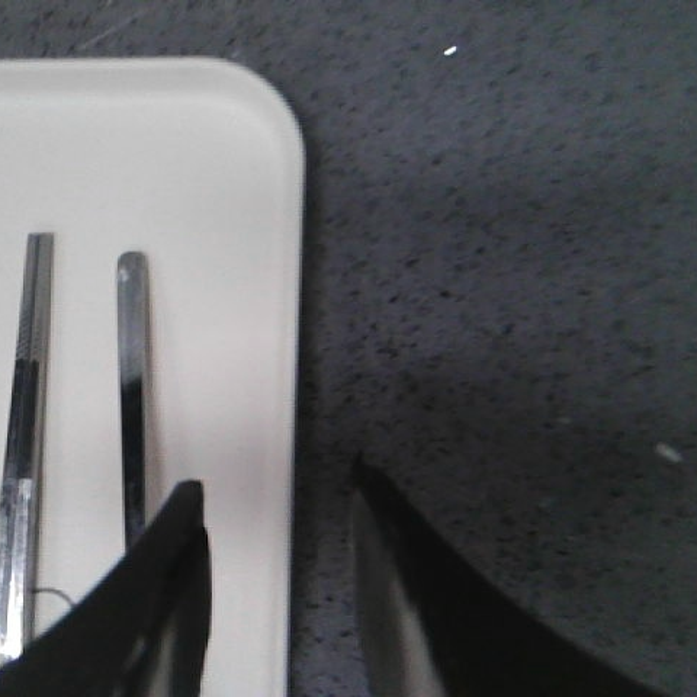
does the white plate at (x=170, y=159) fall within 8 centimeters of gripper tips no
